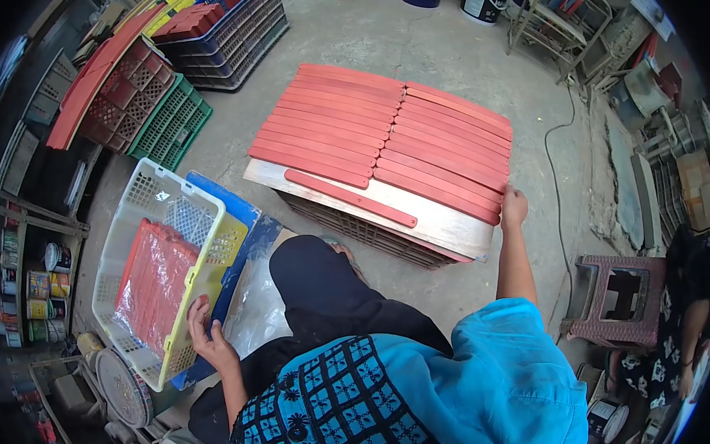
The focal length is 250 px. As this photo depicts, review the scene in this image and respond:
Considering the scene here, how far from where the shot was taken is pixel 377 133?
1.842ft

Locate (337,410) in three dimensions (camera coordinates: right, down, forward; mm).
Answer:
(-15, 170, 180)

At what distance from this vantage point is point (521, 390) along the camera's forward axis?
0.126m

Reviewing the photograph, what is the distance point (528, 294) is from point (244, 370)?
22.81 inches

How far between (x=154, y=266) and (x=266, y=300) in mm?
334

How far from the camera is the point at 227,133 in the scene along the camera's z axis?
972mm

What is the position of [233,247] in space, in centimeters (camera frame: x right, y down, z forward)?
(-28.6, 5.7, 54.4)

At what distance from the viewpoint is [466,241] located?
0.516m

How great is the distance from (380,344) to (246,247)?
0.460 metres

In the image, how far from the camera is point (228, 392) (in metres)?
0.307

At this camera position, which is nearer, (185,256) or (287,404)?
(287,404)

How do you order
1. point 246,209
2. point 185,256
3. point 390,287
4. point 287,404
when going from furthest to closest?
point 390,287 > point 246,209 > point 185,256 > point 287,404

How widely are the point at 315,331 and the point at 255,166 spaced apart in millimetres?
405

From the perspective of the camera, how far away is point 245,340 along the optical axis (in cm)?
60.9

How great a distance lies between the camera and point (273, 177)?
0.565m

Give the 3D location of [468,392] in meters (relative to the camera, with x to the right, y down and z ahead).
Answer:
(0.083, 0.120, 0.136)

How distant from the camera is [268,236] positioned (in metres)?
0.665

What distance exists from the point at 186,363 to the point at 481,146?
919 millimetres

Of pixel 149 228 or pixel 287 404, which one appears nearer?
pixel 287 404

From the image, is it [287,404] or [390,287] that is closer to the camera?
[287,404]

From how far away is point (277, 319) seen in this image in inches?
26.28

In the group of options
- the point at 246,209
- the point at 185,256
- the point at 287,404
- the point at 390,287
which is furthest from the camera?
the point at 390,287

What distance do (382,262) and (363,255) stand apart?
7.1cm
